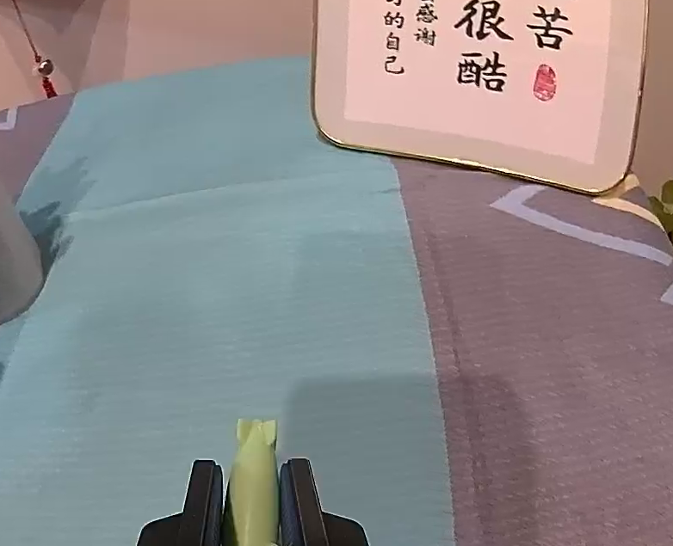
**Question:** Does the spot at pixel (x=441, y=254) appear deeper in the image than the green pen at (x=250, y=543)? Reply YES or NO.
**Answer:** YES.

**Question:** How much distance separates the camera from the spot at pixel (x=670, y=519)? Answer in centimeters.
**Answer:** 16.3

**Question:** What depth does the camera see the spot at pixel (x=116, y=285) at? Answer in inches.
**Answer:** 10.1

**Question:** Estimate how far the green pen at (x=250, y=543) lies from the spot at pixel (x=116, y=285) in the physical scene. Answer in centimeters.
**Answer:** 19.2

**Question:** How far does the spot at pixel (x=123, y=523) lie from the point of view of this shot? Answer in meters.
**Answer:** 0.173

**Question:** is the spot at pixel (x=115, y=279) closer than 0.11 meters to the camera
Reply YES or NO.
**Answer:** NO.

